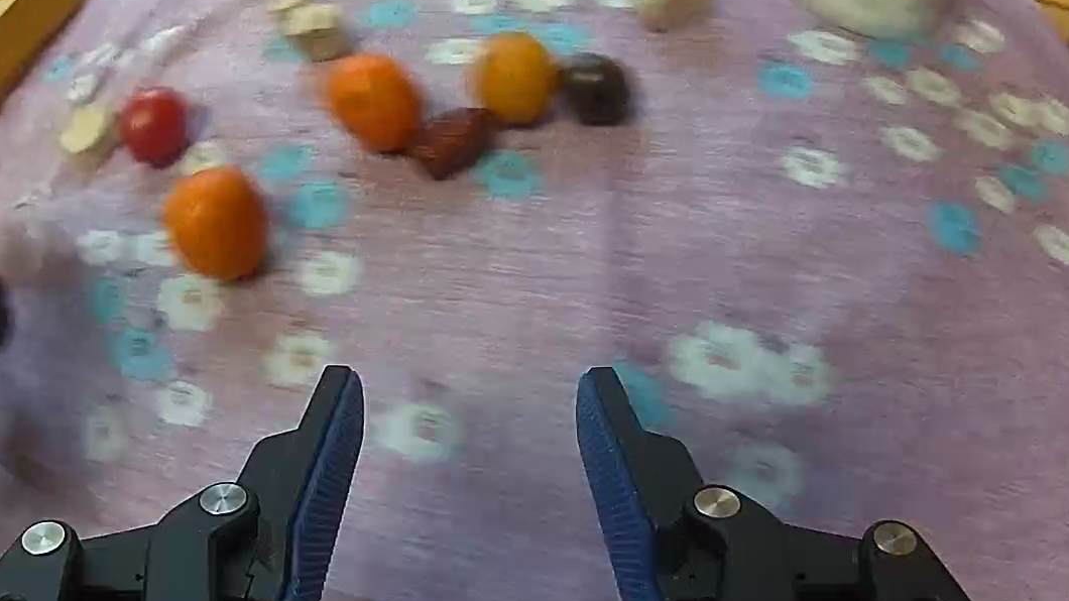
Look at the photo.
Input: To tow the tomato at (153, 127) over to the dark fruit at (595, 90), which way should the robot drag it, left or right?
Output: Right
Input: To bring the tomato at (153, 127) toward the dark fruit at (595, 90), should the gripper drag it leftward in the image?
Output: No
